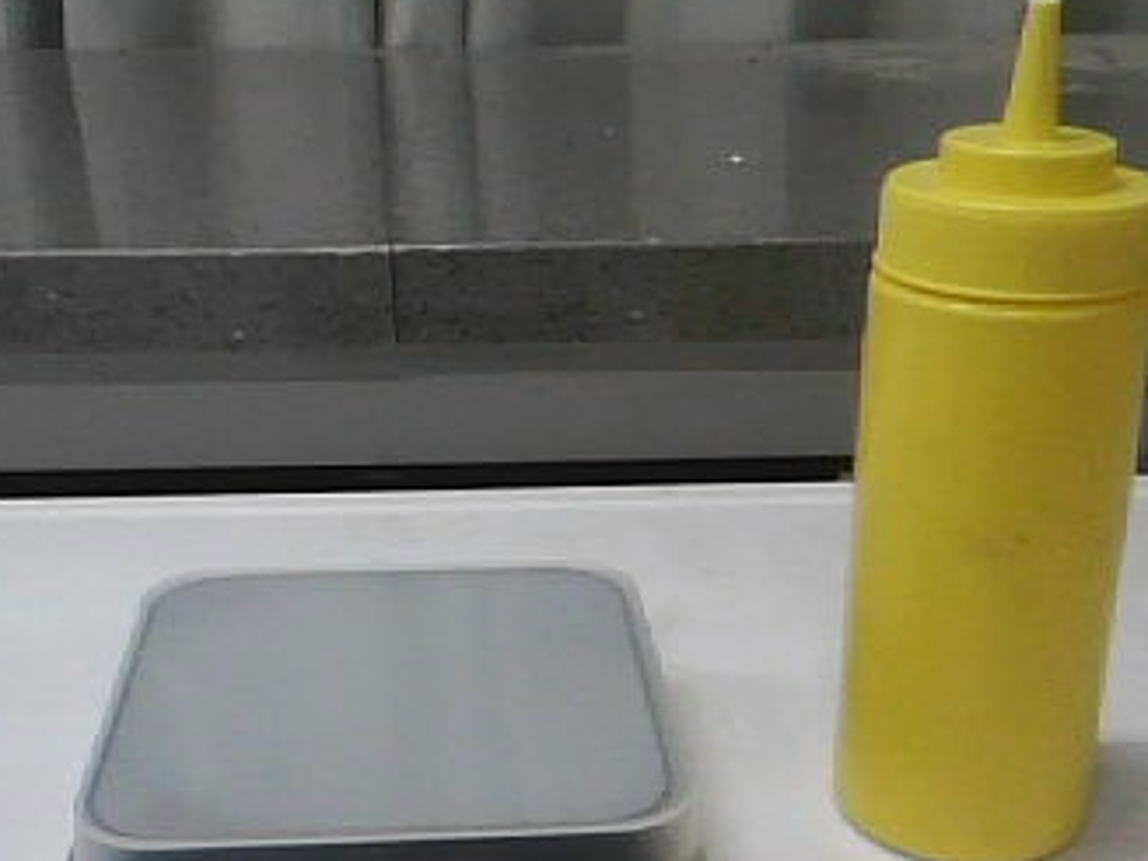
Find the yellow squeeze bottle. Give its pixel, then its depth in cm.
(1020, 274), 36.8 cm
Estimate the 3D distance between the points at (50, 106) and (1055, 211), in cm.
102.3
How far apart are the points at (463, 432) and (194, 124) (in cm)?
68.6
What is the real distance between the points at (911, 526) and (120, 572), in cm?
29.8
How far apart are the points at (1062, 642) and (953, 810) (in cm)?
4.9
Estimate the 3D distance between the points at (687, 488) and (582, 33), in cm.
67.2
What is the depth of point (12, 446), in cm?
66.9
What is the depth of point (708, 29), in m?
1.224
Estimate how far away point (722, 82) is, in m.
1.244
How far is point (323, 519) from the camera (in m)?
0.638
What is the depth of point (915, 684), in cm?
41.2
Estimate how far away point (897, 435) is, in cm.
39.8
